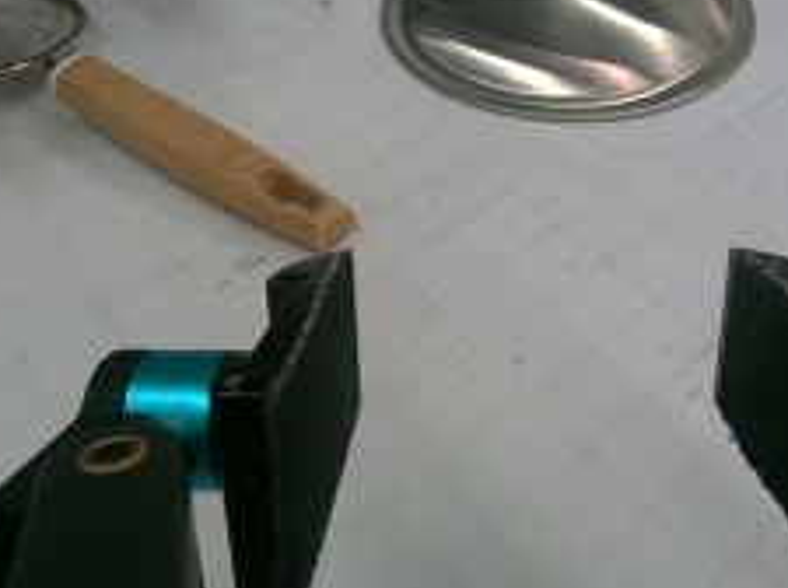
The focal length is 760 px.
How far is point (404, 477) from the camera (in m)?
0.179
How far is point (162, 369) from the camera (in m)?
0.078
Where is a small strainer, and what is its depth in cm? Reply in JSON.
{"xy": [15, 22], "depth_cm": 31.5}
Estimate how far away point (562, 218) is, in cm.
23.2
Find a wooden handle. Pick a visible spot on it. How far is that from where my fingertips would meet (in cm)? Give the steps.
Where the fingertips would meet: at (521, 323), depth: about 11.2 cm
Wooden handle: at (159, 131), depth: about 23.9 cm
Ahead = object depth - fingertip depth = 23.9 - 11.2 = 12.7 cm
Right of the fingertips: about -10.4 cm
Down from the fingertips: about -5.3 cm
Total distance = sqrt(ahead^2 + right^2 + down^2) = sqrt(12.7^2 + (-10.4)^2 + (-5.3)^2) = 17.2 cm
